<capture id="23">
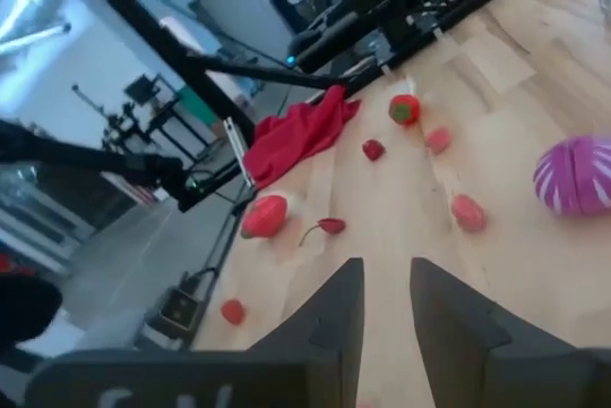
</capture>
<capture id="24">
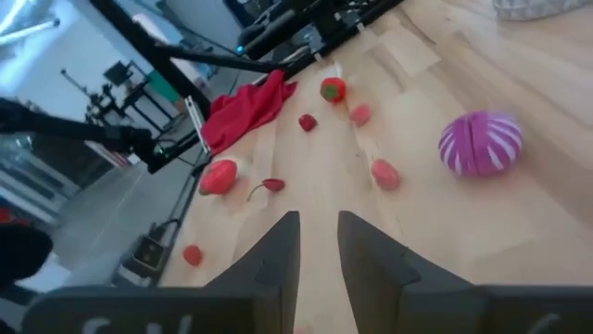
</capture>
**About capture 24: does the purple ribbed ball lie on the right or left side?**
right

